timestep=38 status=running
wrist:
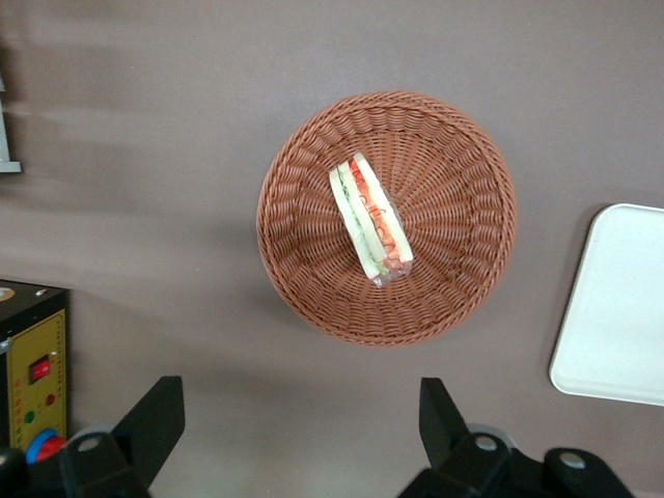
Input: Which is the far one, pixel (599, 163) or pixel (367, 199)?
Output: Of pixel (599, 163) and pixel (367, 199), the one sitting further away is pixel (599, 163).
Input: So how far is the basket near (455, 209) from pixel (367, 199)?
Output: Pixel (367, 199) lies at a distance from the basket near (455, 209) of about 130 mm.
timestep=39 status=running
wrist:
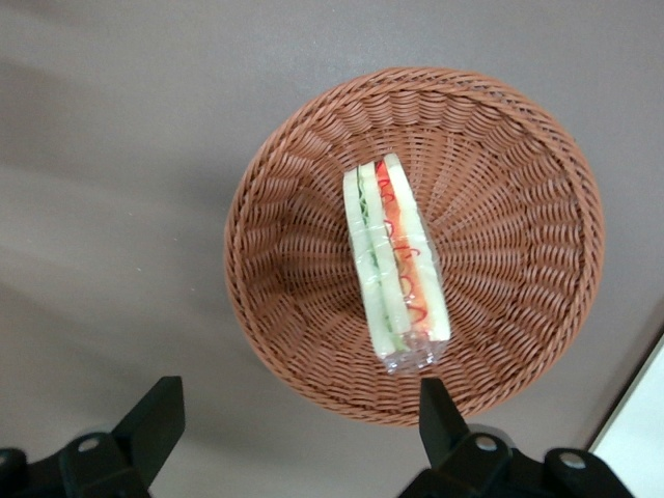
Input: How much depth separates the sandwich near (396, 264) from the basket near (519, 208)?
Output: From the camera, the basket near (519, 208) is more distant than the sandwich near (396, 264) by 74 mm.
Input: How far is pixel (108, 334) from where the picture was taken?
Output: The distance between the lens and pixel (108, 334) is 400 mm.
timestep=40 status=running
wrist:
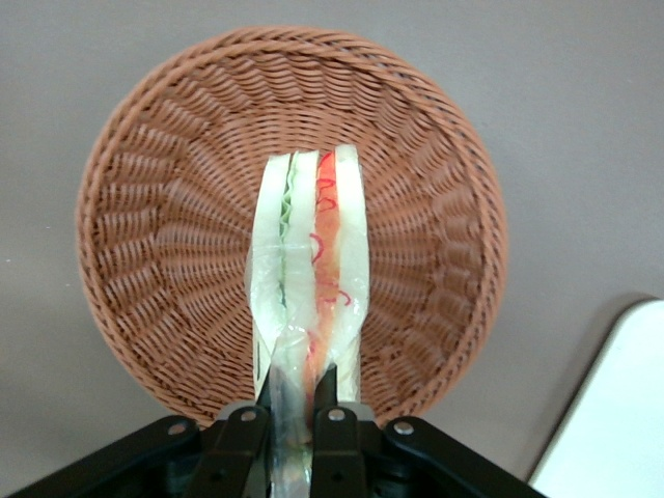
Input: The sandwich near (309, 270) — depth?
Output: From where the picture was taken, the sandwich near (309, 270) is about 164 mm away.
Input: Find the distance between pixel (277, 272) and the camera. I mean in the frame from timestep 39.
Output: Pixel (277, 272) is at a depth of 361 mm.
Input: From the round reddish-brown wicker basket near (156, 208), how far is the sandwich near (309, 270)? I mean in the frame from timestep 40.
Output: A string stretched from the round reddish-brown wicker basket near (156, 208) to the sandwich near (309, 270) would measure 198 mm.
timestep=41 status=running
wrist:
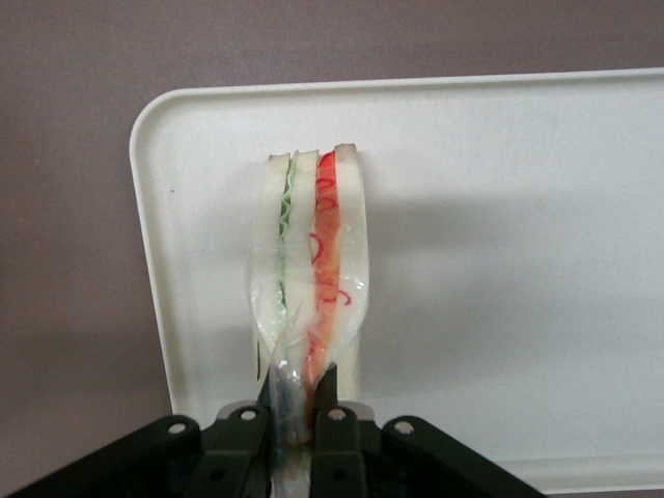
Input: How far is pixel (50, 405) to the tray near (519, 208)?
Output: Taking depth into account, pixel (50, 405) and the tray near (519, 208) are 323 mm apart.
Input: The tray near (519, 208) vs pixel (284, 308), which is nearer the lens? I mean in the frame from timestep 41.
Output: Checking the tray near (519, 208) against pixel (284, 308), the one with less depth is pixel (284, 308).
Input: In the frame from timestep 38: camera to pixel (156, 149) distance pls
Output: The depth at pixel (156, 149) is 494 mm.
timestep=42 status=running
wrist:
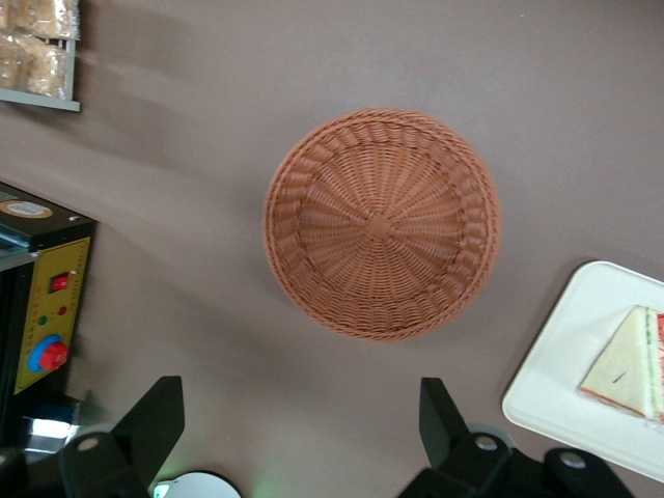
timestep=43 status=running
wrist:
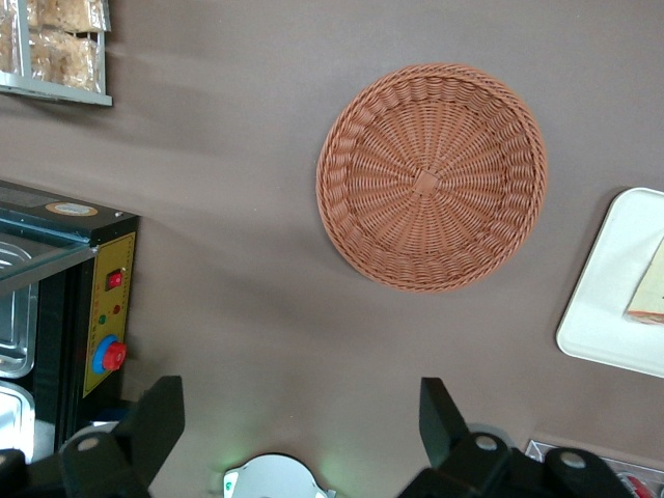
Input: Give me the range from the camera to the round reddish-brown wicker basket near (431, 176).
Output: Along the camera's viewing axis, the round reddish-brown wicker basket near (431, 176) is 553 mm out.
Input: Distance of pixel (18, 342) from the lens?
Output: From where the picture was taken, pixel (18, 342) is about 521 mm away.
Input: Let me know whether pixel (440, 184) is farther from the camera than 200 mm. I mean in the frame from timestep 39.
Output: Yes.
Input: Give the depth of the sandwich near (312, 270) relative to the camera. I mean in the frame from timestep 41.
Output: The depth at the sandwich near (312, 270) is 166 mm.
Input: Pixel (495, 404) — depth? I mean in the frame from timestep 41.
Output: Relative to the camera, pixel (495, 404) sits at a depth of 267 mm.
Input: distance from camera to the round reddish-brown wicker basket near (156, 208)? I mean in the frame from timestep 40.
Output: The round reddish-brown wicker basket near (156, 208) has a depth from the camera of 310 mm.
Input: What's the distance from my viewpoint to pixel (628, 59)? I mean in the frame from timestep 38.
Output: The distance from the camera to pixel (628, 59) is 463 mm.
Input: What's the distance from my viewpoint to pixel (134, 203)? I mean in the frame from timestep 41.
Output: From where the picture was taken, pixel (134, 203) is about 232 mm away.
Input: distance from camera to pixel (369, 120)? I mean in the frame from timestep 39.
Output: By my estimate, pixel (369, 120) is 315 mm from the camera.
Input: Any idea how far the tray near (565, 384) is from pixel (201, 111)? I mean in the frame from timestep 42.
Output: Measured point to point, the tray near (565, 384) and pixel (201, 111) are 637 mm apart.
